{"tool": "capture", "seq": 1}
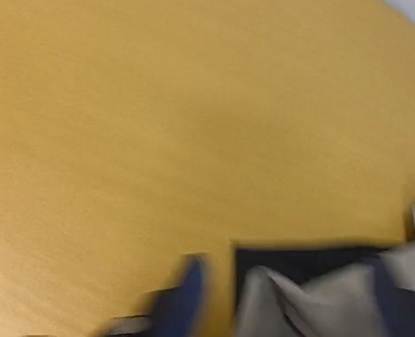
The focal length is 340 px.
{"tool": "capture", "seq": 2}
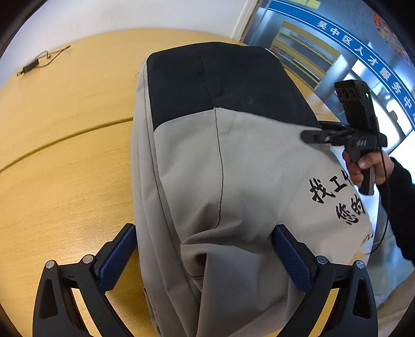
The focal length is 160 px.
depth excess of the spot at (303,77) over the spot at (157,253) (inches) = 20.7
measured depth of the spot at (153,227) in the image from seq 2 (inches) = 3.7
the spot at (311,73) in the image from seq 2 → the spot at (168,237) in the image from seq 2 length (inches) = 37.0
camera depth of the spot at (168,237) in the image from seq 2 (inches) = 3.6
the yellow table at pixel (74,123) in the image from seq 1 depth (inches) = 8.0
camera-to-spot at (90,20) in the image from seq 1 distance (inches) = 9.7
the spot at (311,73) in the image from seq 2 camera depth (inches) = 22.1
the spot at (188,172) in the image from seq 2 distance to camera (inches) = 4.2
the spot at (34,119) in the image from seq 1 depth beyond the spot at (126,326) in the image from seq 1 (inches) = 4.4
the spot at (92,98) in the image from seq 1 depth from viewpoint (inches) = 8.5
